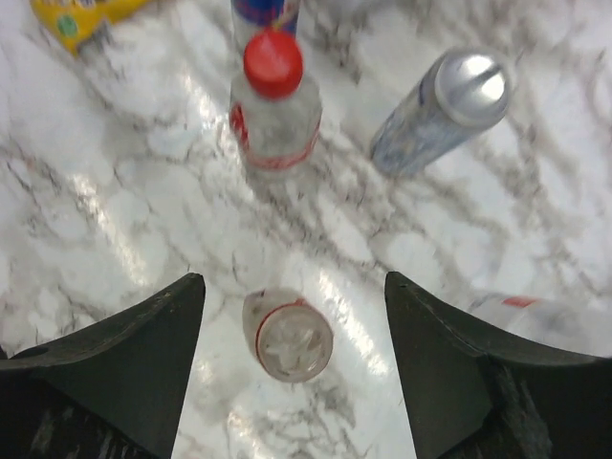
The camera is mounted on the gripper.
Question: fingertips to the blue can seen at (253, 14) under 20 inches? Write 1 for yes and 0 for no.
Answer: 1

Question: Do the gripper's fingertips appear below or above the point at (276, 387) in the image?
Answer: In the image, the gripper's fingertips are above the point at (276, 387).

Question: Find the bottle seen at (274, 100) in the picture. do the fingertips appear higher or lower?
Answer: In the picture, the fingertips appear lower than the bottle seen at (274, 100).

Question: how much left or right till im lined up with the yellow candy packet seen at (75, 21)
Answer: 7.2 inches left or so.

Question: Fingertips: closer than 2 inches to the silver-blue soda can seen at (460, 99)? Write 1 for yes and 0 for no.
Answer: 0

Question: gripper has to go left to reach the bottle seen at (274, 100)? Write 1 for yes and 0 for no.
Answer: 1

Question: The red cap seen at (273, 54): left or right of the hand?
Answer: Should be left.

